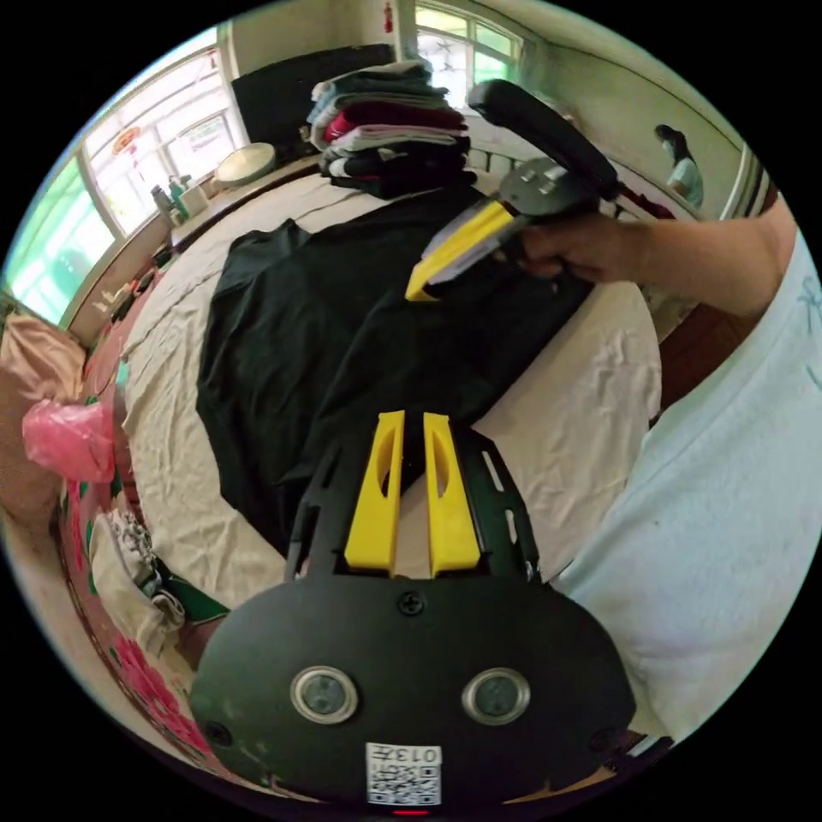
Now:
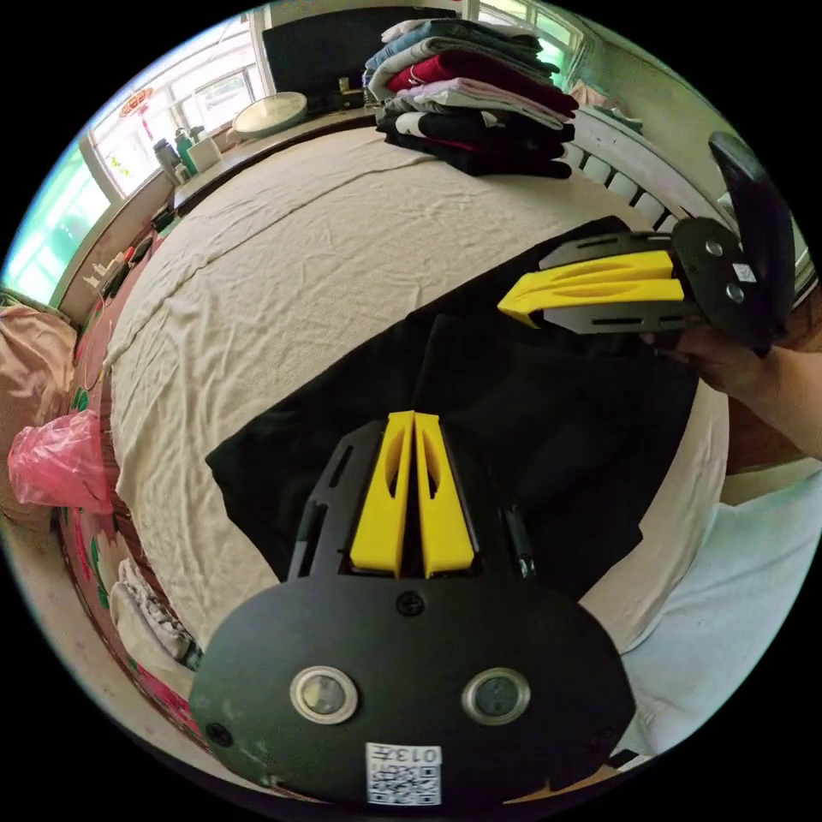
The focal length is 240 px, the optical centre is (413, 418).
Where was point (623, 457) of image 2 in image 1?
[472, 343]
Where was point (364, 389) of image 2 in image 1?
[283, 326]
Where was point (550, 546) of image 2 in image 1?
[395, 401]
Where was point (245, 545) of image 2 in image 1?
[202, 431]
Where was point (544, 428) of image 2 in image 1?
[390, 328]
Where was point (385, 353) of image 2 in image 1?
[298, 307]
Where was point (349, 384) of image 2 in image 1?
[276, 325]
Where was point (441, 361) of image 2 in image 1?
[328, 306]
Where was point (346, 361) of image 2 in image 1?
[276, 315]
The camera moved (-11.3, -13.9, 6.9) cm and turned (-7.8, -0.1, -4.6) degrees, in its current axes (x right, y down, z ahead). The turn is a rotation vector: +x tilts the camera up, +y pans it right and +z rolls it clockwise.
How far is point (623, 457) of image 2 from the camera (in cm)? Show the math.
In image 1: (472, 343)
Lens distortion: too large to triangulate
Estimated depth ≈ 16.0 cm
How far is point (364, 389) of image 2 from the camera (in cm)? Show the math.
In image 1: (283, 326)
Lens distortion: too large to triangulate
Estimated depth ≈ 17.3 cm
